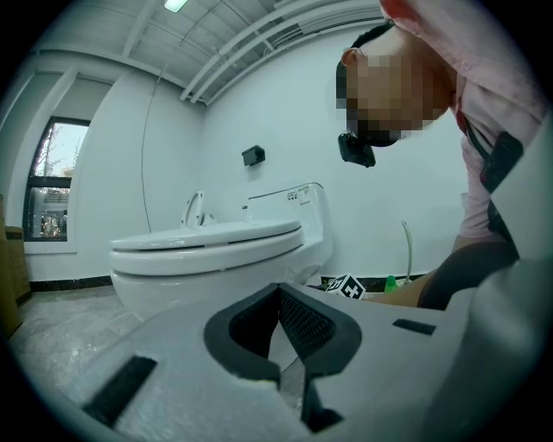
Q1. Along the optical axis, what's the offset from the toilet near (206, 250) to the spot at pixel (168, 212)? Tell me briefly.
A1. By about 114.4 cm.

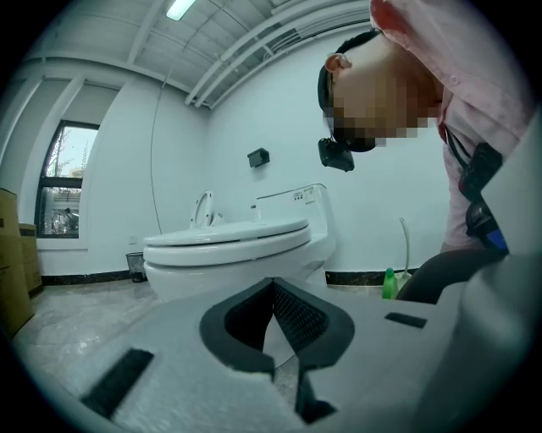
Q2. Along the optical axis, what's the offset from the spot at pixel (374, 222) to the spot at pixel (294, 172)? Tell me briefly.
A2. By about 31.1 cm.

